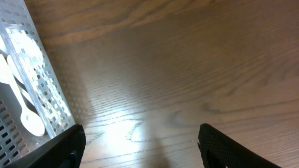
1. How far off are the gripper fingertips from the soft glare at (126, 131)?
It's 24.9 cm.
